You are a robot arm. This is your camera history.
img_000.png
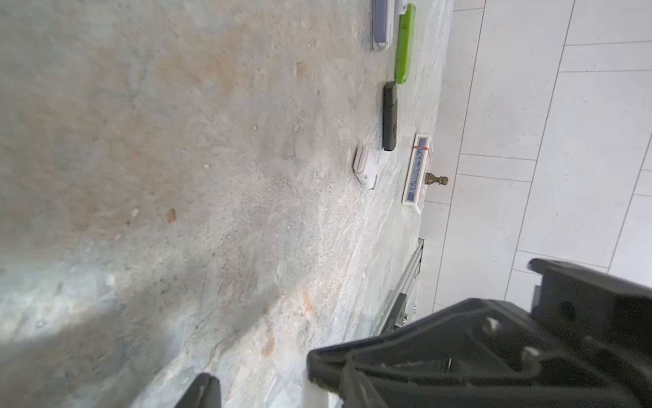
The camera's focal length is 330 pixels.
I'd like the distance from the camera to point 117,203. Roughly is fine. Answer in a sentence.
That's 7 centimetres.
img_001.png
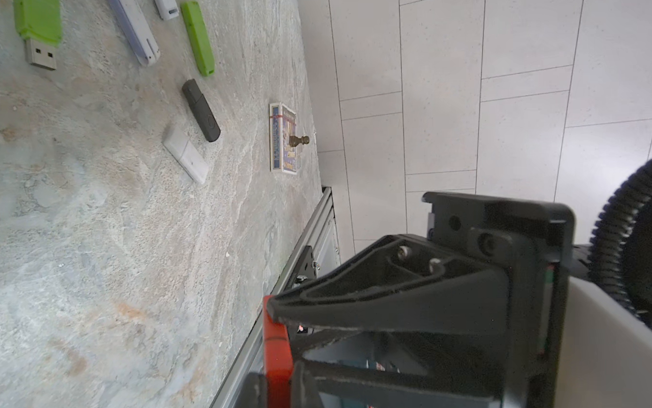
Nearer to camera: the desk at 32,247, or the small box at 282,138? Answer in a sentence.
Pretty sure it's the desk.
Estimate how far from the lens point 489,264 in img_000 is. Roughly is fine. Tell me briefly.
68 centimetres, roughly.
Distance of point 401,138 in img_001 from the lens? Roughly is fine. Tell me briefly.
67 centimetres or so.
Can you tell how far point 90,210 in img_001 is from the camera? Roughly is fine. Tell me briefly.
Roughly 17 centimetres.
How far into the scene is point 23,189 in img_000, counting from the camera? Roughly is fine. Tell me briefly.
Around 5 centimetres.
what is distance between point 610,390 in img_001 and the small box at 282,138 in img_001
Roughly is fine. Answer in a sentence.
I'd say 37 centimetres.
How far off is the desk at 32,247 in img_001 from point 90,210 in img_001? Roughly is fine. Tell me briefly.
Around 4 centimetres.
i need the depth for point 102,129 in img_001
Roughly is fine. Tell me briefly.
Roughly 18 centimetres from the viewpoint.
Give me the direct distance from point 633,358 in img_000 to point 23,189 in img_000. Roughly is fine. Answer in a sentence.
They're about 15 centimetres apart.
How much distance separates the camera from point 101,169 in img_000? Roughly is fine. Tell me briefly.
Maybe 6 centimetres.
